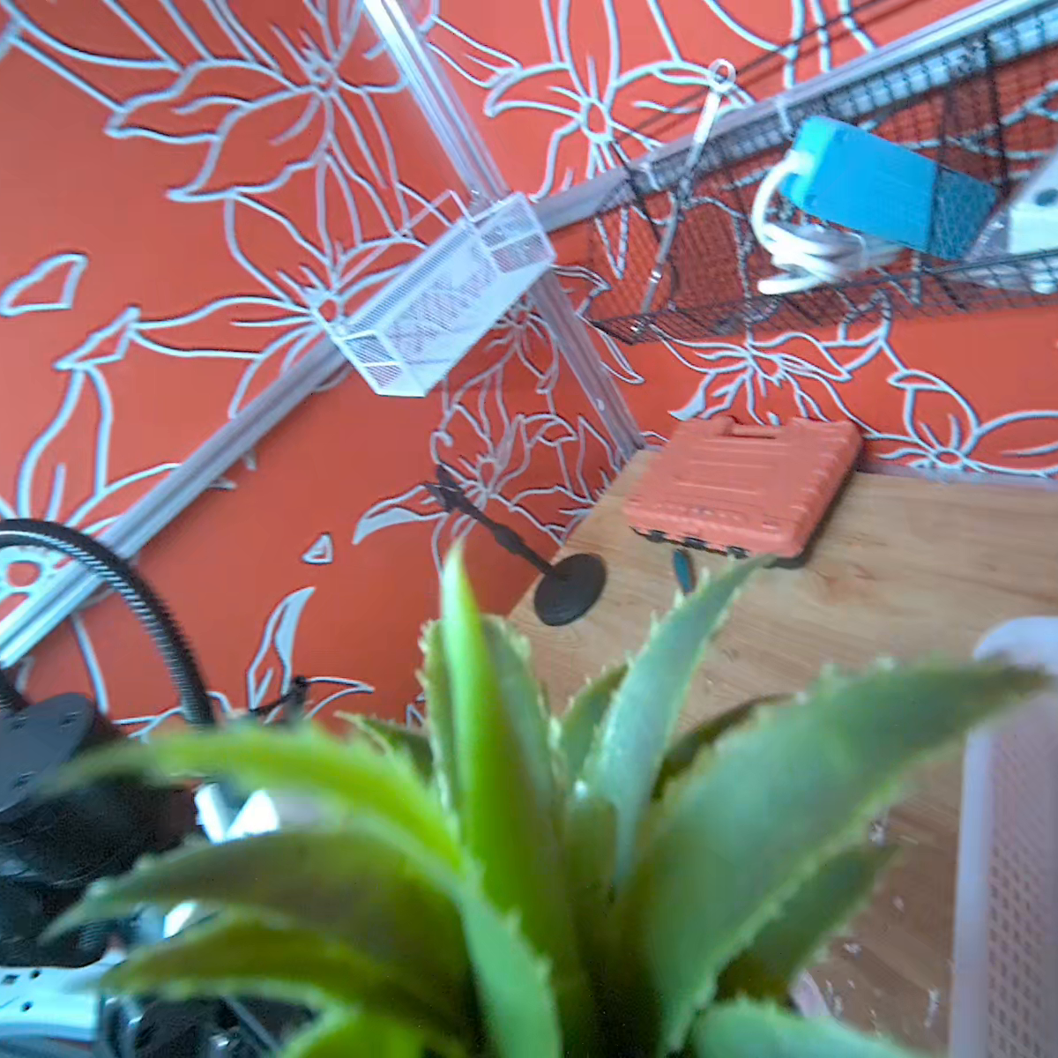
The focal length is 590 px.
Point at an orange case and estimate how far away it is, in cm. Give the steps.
Pixel: (737, 490)
Edges: (642, 479), (838, 492)
Size in the image = sqrt((838 - 642)^2 + (492 - 479)^2) = 196 px
Real size: about 26.5 cm
Distance from the camera = focal length * real size / size in the image = 590 * 26.5 / 196 = 79.8 cm
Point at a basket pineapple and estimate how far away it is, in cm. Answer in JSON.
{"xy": [578, 887], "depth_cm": 6.9}
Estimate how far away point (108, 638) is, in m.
0.643
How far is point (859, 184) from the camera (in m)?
0.387
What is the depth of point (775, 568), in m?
0.694
